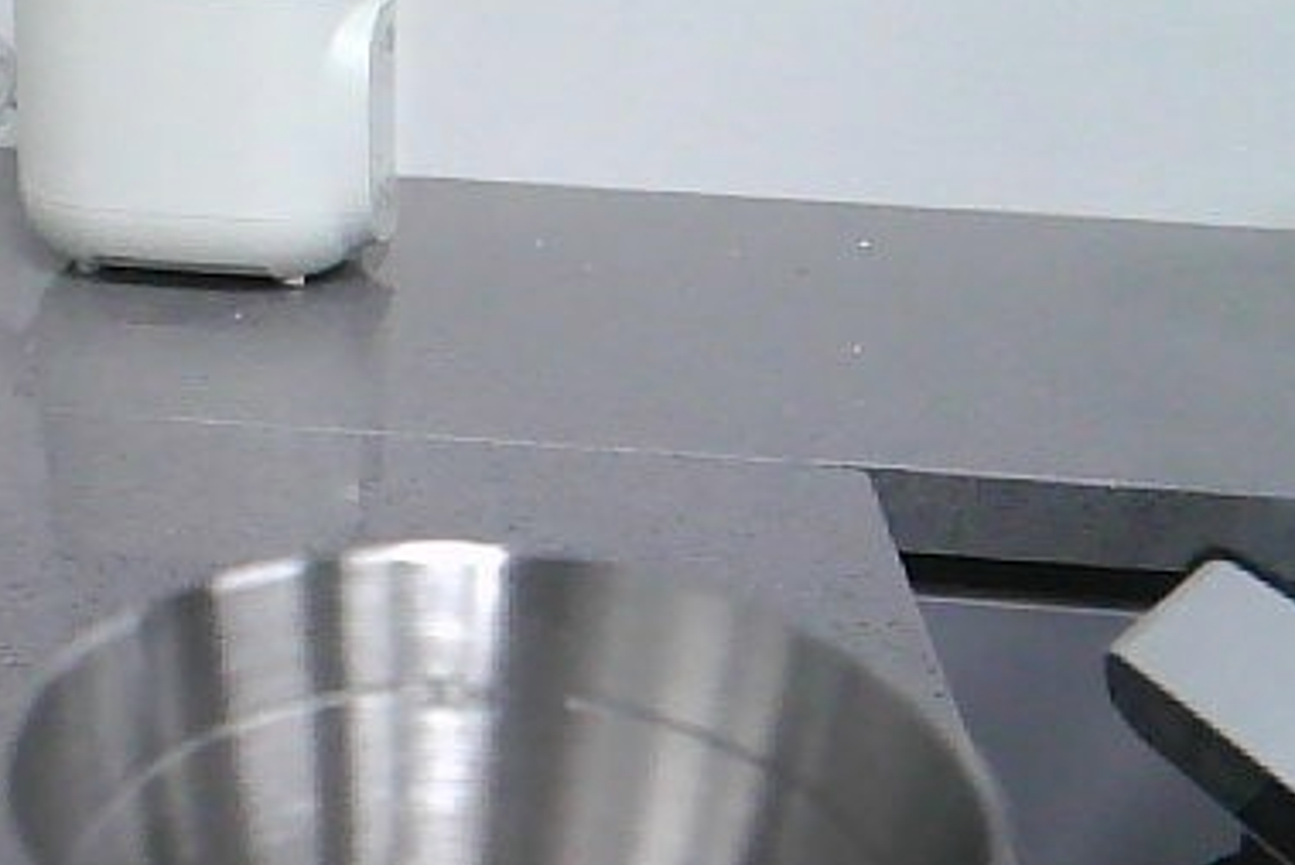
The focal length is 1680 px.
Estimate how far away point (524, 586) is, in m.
0.111
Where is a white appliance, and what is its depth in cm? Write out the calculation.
Pixel: (206, 42)
Edge pixels: (18, 92), (391, 92)
Size in the image = 391 − 18 = 373 px
Actual size ≈ 19.0 cm
Distance = focal length × actual size ÷ size in the image = 1680 × 19.0 ÷ 373 = 85.6 cm
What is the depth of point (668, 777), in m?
0.113
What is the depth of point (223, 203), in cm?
86.8
